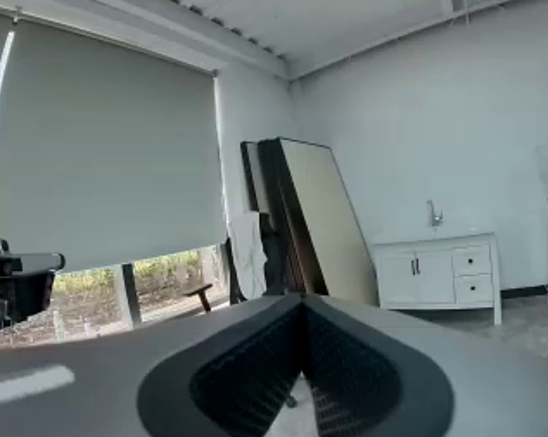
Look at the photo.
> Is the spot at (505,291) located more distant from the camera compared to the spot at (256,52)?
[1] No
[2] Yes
[1] No
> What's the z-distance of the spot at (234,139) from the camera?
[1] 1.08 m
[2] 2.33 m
[2] 2.33 m
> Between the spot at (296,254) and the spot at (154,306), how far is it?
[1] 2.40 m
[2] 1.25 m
[2] 1.25 m
